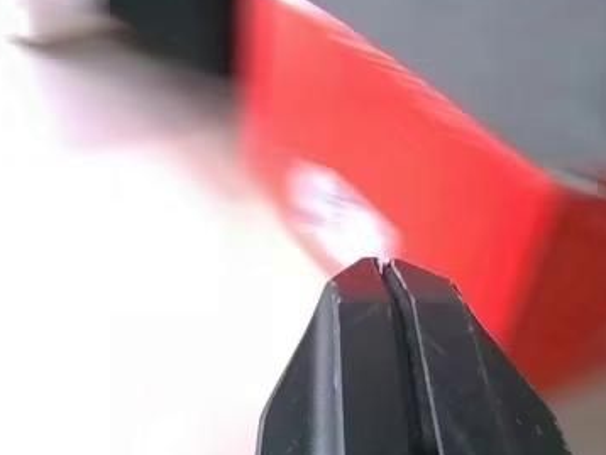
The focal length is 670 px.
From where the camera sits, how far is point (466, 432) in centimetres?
6.1

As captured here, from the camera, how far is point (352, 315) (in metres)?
0.072

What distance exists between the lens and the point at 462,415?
6.2 cm

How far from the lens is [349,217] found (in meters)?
0.192

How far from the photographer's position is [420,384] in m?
0.065
